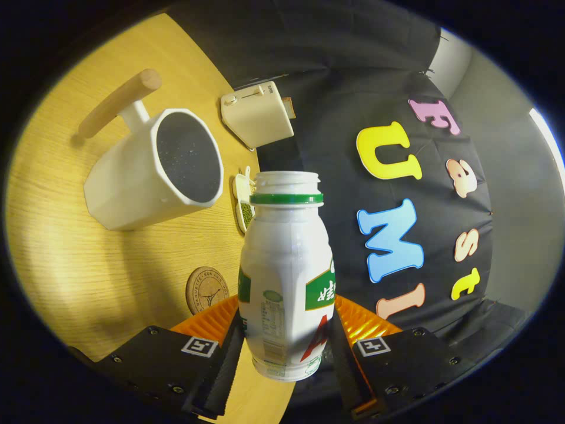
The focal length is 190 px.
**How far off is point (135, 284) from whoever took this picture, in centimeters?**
Approx. 12.9 cm

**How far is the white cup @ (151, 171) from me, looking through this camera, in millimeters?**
Approx. 81 mm

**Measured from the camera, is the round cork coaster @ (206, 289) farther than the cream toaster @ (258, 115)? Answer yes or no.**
No

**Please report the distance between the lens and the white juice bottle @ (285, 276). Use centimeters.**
Approx. 8.6 cm

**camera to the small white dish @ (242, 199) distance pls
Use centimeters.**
Approx. 45.7 cm

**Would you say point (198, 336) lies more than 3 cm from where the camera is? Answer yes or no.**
Yes

